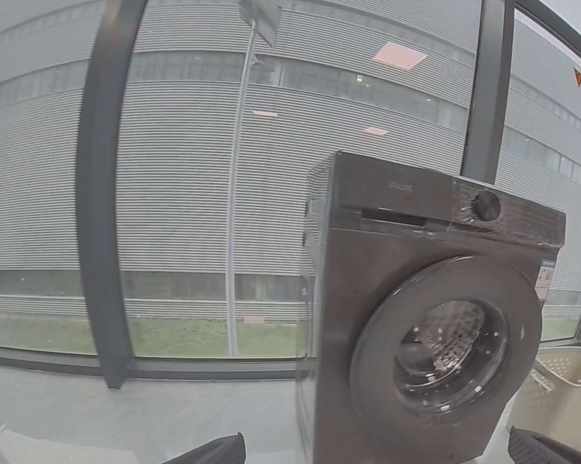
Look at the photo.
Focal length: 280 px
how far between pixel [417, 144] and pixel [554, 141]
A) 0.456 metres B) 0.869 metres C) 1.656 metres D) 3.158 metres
B) 0.869 metres
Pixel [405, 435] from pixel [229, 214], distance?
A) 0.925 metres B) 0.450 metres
A) 0.925 metres
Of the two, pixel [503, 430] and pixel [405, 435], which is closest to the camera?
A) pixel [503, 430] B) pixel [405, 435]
B) pixel [405, 435]
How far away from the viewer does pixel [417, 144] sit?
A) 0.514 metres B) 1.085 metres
B) 1.085 metres
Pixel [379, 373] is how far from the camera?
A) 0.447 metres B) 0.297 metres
A) 0.447 metres
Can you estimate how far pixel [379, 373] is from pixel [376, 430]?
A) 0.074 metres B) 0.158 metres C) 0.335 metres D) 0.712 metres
B) 0.158 metres
